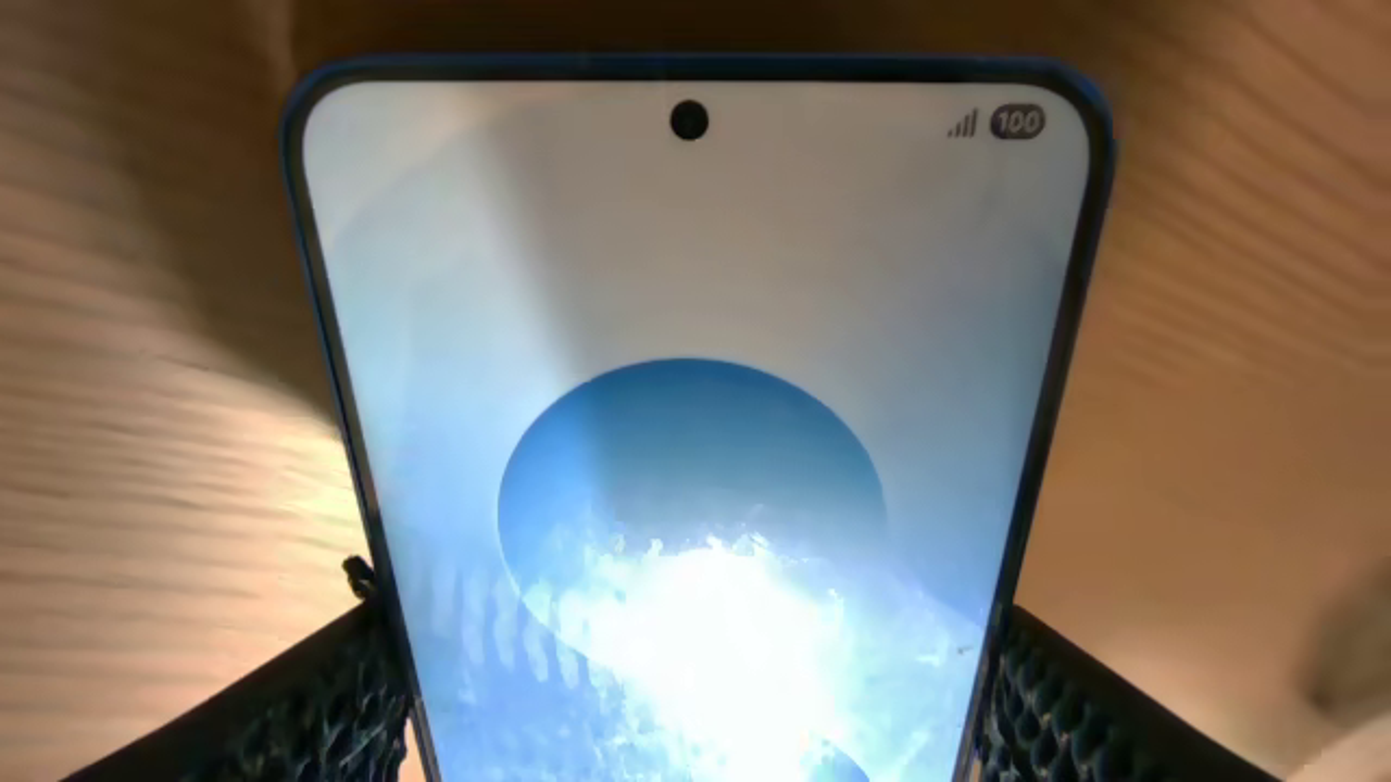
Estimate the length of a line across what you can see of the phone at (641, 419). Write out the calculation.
Real size: about 7.5 cm
Edge pixels: (342, 419), (1053, 419)
Size in the image = 1053 - 342 = 711 px
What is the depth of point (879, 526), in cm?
7.9
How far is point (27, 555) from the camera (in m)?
0.09
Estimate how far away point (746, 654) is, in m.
0.09
